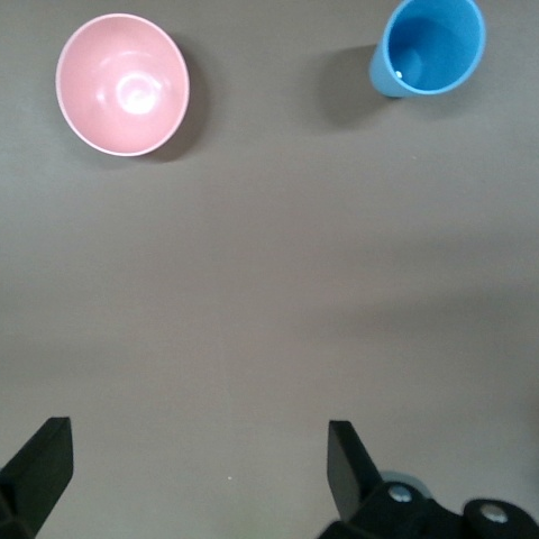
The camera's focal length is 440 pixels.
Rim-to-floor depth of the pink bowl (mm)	44
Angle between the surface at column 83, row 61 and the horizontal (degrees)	53
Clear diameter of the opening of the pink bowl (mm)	127
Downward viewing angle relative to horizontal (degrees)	77
